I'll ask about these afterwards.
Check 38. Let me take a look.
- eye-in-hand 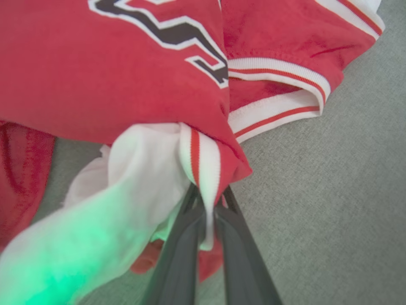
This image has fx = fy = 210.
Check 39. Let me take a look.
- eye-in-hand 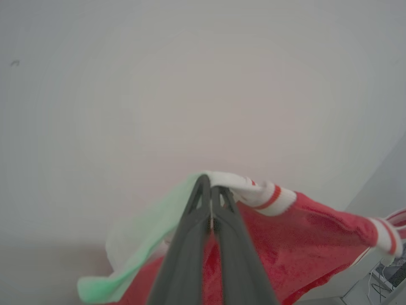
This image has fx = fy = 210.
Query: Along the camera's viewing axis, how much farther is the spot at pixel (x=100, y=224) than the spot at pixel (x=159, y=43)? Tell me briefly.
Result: 7.8 cm more distance.
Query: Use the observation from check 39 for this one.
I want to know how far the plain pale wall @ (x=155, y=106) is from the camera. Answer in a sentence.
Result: It's 27.2 cm away.
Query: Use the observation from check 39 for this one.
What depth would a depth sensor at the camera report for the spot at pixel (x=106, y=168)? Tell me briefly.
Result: About 28.7 cm from the camera.
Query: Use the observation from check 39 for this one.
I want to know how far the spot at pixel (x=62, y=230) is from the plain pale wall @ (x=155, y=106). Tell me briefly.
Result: Approximately 22.1 cm.
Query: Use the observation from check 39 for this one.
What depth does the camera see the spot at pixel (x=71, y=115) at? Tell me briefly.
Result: 24.8 cm, roughly.
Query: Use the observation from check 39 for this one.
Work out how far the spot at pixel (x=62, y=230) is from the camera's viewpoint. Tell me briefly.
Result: Roughly 30.0 cm from the viewpoint.
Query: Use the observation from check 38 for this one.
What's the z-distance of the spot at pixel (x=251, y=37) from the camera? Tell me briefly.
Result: Close to 13.4 cm.
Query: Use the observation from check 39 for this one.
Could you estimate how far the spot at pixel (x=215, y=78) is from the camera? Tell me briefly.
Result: 27.4 cm.
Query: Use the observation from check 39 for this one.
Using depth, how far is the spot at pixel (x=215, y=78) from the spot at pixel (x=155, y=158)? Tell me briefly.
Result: About 13.9 cm apart.
